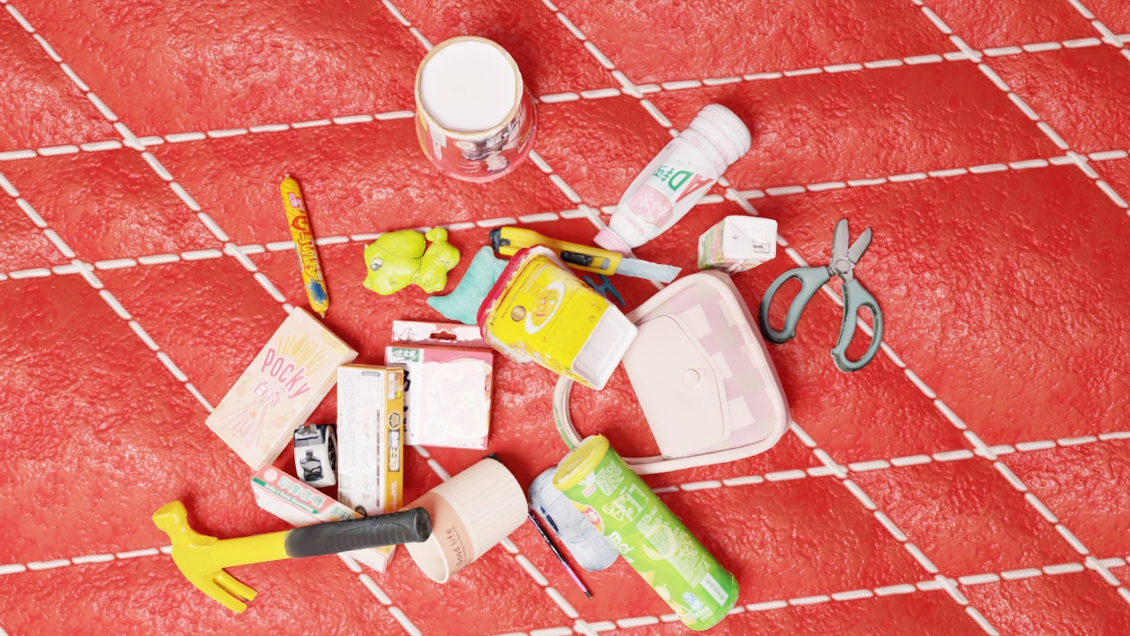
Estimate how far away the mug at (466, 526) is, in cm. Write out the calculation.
Edges: (410, 555), (515, 477)
True size across the line of sight ≈ 13.2 cm
Size in the image = √((515 − 410)² + (555 − 477)²) = 131 px
Focal length ≈ 810 px
Distance = focal length × true size ÷ size in the image = 810 × 13.2 ÷ 131 = 81.6 cm
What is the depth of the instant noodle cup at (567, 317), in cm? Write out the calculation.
Edges: (494, 283), (619, 362)
True size across the line of sight ≈ 14.9 cm
Size in the image = √((619 − 494)² + (362 − 283)²) = 148 px
Distance = focal length × true size ÷ size in the image = 810 × 14.9 ÷ 148 = 81.5 cm
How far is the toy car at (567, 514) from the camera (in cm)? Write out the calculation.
Edges: (536, 476), (604, 569)
True size across the line of sight ≈ 12.1 cm
Size in the image = √((604 − 536)² + (569 − 476)²) = 115 px
Distance = focal length × true size ÷ size in the image = 810 × 12.1 ÷ 115 = 85.2 cm
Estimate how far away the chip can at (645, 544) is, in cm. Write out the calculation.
Edges: (568, 453), (725, 617)
True size across the line of sight ≈ 23.0 cm
Size in the image = √((725 − 568)² + (617 − 453)²) = 227 px
Distance = focal length × true size ÷ size in the image = 810 × 23.0 ÷ 227 = 82.1 cm
